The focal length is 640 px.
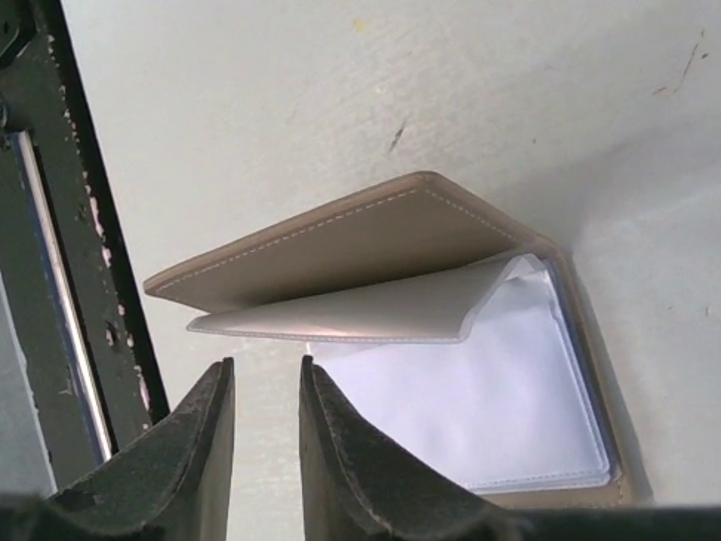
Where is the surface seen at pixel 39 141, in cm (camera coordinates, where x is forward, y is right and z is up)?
(35.7, -18.9, 7.6)

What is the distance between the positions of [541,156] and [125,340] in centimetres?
23.3

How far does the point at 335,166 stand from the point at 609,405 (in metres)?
0.124

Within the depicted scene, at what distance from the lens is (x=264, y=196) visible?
0.267m

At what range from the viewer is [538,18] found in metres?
0.200

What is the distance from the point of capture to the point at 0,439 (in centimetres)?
42.8

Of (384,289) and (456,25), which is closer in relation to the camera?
(384,289)

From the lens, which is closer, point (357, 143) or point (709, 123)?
point (709, 123)

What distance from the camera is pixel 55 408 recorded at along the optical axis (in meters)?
0.377

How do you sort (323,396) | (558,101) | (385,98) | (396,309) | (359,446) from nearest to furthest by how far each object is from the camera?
(359,446) → (323,396) → (396,309) → (558,101) → (385,98)

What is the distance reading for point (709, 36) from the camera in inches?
7.02

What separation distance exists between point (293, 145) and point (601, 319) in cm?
13.0

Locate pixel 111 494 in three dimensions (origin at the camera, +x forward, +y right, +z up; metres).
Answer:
(0.070, -0.029, -0.026)

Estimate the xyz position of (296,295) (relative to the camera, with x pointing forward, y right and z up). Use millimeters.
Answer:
(187, -19, -7)

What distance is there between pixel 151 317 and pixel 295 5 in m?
0.167

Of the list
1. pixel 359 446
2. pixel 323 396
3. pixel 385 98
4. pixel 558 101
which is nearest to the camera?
pixel 359 446

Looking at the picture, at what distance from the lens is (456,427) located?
224 mm

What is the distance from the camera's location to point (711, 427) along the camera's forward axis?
187mm

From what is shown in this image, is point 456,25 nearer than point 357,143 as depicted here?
Yes

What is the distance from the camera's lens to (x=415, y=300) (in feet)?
0.556

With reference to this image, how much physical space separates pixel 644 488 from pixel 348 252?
117 millimetres

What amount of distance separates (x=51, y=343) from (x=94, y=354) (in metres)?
0.039

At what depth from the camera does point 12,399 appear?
41.0 cm
